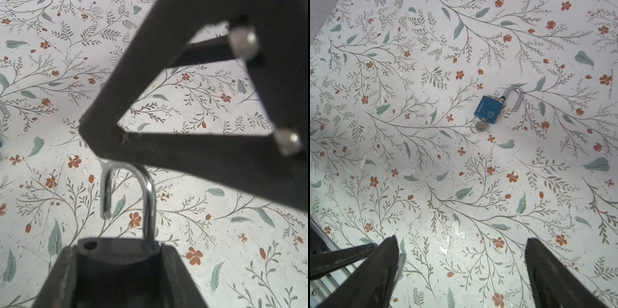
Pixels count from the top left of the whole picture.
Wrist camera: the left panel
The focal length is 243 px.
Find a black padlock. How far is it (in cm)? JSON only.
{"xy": [116, 282], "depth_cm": 8.2}
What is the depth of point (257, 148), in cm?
6.5
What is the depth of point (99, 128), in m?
0.083
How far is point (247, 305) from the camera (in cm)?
25.4
